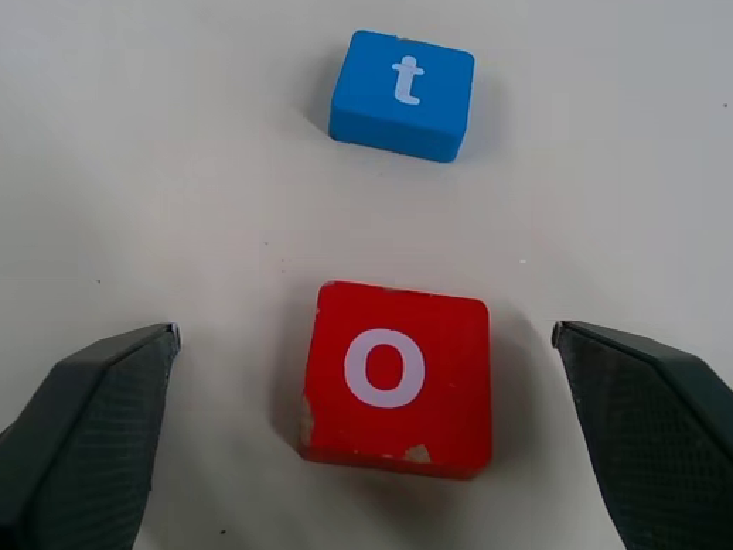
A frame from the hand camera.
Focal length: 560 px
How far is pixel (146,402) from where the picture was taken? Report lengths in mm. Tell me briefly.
The camera is separated from pixel (146,402) by 81 mm.
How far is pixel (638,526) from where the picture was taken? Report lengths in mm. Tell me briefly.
The camera is separated from pixel (638,526) by 76 mm.
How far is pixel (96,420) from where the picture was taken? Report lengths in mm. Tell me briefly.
The camera is separated from pixel (96,420) by 65 mm.
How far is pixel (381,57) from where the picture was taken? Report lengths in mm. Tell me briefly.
The camera is separated from pixel (381,57) by 140 mm.
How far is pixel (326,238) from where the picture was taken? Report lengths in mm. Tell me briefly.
The camera is separated from pixel (326,238) by 123 mm.
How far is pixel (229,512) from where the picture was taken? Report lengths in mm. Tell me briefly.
The camera is separated from pixel (229,512) by 94 mm.
